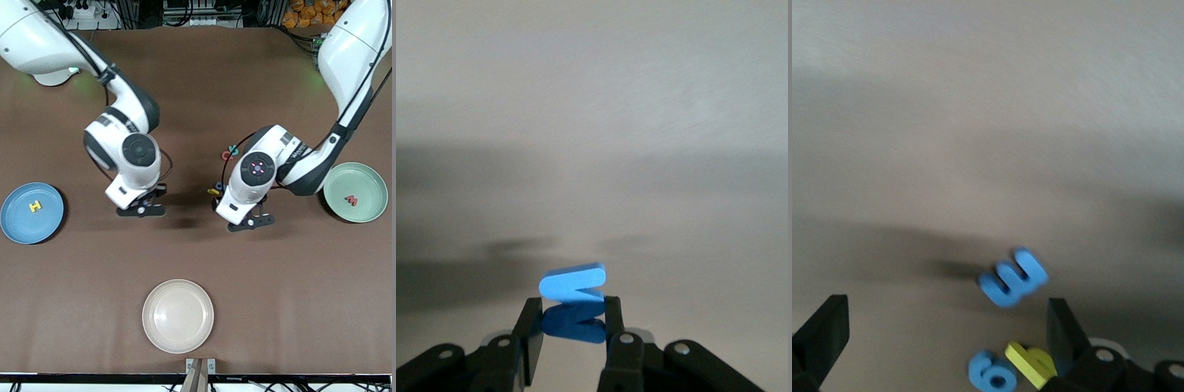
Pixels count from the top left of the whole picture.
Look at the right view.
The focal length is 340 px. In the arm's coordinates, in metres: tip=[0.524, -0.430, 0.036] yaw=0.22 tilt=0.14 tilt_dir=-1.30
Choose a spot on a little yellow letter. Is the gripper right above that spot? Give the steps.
Little yellow letter: at (1030, 363)
Spot straight below the gripper: (952, 271)
Error right in the picture ≈ 0.047 m
Error up in the picture ≈ -0.057 m
Picture right, in the arm's axes = (cos(yaw), sin(yaw)) = (cos(0.22), sin(0.22)) = (0.976, 0.218)
Picture up, in the arm's axes = (-sin(yaw), cos(yaw)) = (-0.218, 0.976)
Move = error right * picture right + error up * picture up = 0.047 * (0.976, 0.218) + (-0.057) * (-0.218, 0.976) = (0.058, -0.045) m
New position = tip + move = (0.524, -0.430) + (0.058, -0.045) = (0.582, -0.475) m
Length of the move = sqrt(0.058^2 + (-0.045)^2) = 0.073 m
Lined up (within 0.02 m)? 0.073 >= 0.02, so no
